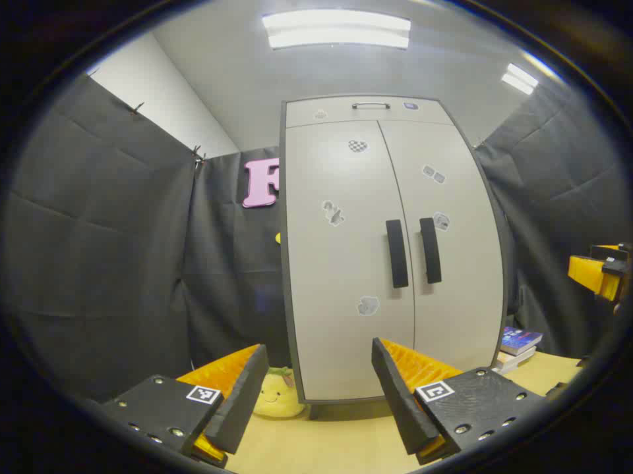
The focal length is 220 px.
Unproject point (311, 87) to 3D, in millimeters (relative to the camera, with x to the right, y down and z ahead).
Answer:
(-48, -1681, 1596)

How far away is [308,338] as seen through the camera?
17.12 inches

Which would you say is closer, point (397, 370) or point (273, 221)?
point (397, 370)

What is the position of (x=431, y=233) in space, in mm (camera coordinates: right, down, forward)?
(234, -9, 384)

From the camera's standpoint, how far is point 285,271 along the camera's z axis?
1.547ft

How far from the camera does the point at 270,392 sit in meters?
0.467

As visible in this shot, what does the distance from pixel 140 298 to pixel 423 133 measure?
48.59 inches

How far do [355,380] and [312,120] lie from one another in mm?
817

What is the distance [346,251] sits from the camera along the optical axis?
455mm

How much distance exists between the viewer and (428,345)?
15.00 inches

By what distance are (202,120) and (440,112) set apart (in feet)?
7.577

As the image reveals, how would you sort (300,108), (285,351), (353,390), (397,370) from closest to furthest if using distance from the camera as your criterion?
(397,370) → (353,390) → (300,108) → (285,351)

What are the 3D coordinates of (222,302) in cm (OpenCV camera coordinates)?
(-50.7, 39.9, 100.7)

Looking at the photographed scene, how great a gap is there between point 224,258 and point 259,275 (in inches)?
8.77

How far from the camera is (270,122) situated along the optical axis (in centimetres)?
224.1

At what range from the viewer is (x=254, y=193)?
1183 millimetres

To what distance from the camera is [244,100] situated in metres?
1.799

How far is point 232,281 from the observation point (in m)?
1.042

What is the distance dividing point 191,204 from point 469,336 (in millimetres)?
1445

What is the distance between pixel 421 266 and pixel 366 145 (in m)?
0.369

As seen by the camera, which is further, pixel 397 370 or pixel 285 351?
pixel 285 351

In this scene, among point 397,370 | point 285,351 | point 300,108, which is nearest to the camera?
point 397,370

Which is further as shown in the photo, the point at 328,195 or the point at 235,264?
the point at 235,264
